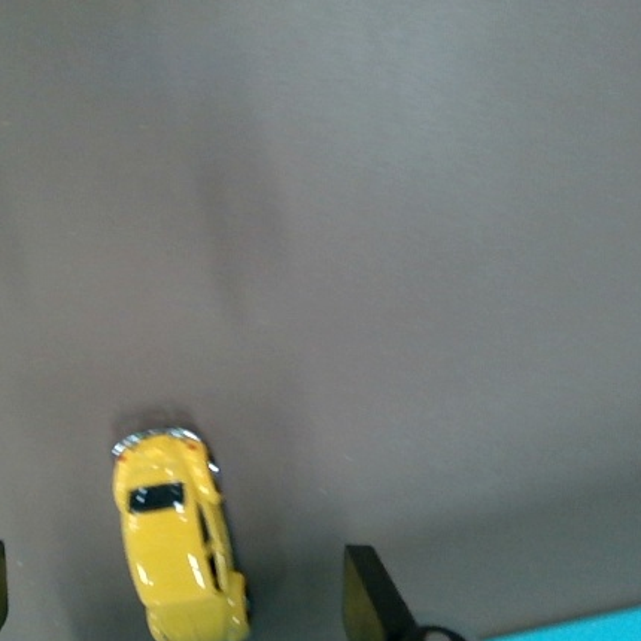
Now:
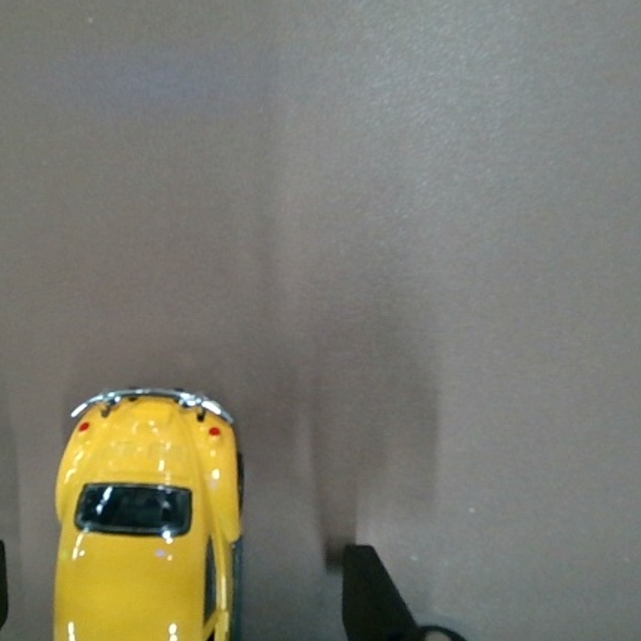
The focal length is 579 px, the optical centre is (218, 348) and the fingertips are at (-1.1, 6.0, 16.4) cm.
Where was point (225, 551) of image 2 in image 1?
[211, 509]
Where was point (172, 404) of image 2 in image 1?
[165, 437]
